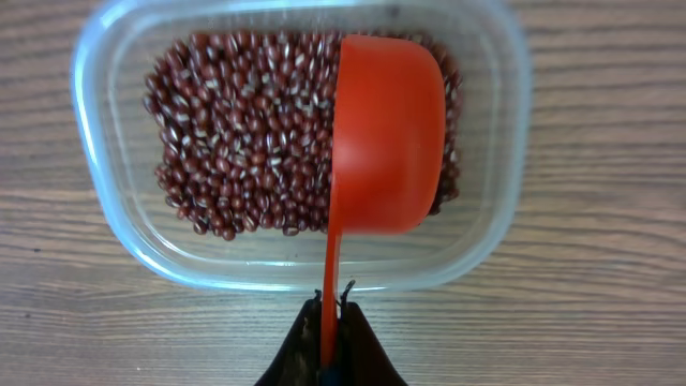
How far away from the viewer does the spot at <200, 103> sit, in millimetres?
About 148 mm
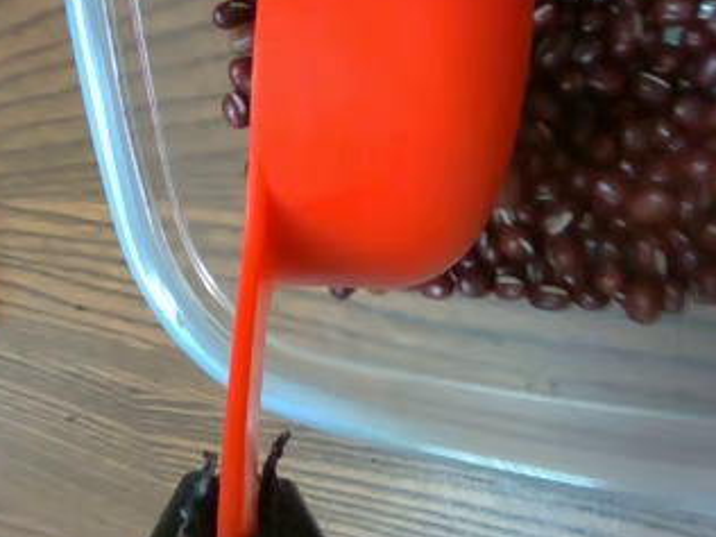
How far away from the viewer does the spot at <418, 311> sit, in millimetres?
About 201 mm
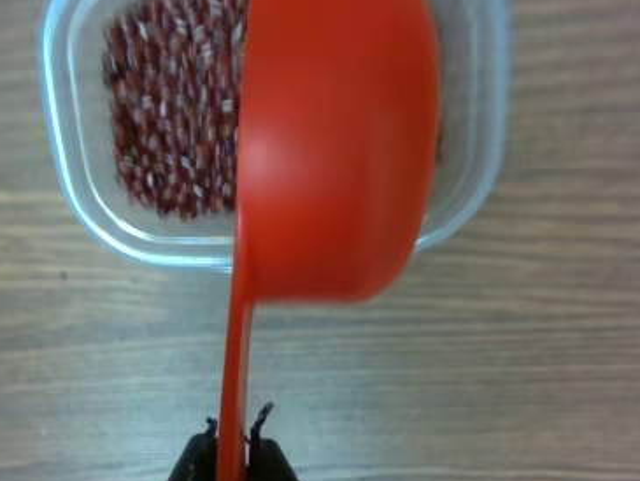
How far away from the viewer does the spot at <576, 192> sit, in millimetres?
About 286 mm
